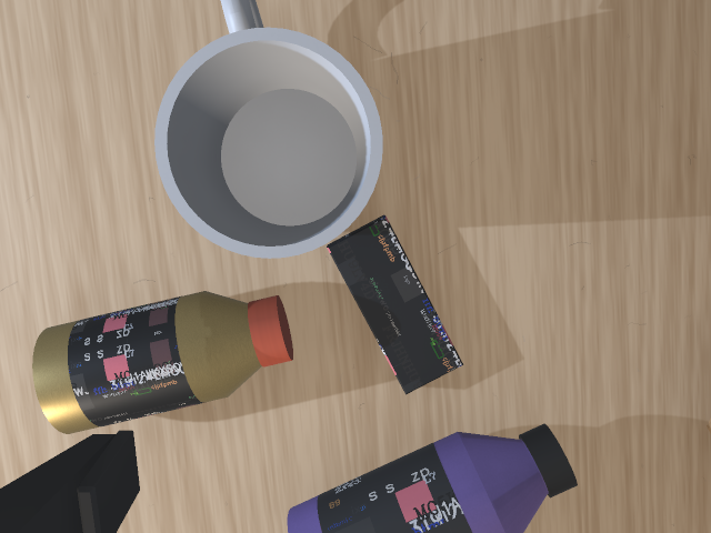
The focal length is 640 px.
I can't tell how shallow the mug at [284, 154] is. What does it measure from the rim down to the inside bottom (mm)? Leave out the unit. 85
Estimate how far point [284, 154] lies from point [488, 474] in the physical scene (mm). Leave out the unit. 169
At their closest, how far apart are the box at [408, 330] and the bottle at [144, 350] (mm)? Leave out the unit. 30
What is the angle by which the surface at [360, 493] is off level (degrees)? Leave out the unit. 73
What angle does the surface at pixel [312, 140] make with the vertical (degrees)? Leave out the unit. 90
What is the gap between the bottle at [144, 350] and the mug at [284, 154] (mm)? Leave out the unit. 25
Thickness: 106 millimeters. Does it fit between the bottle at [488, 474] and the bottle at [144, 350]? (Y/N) N.
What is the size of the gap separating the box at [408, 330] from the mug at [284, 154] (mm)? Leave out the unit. 8
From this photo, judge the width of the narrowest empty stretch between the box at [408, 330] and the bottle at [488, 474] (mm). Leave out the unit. 25
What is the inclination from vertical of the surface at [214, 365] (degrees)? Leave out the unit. 59
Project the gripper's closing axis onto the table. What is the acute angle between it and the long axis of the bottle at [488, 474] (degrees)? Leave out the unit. 24
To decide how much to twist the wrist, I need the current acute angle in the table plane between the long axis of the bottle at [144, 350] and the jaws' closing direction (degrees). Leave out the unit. 12
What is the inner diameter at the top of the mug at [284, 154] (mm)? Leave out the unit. 68
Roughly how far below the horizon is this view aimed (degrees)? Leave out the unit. 83
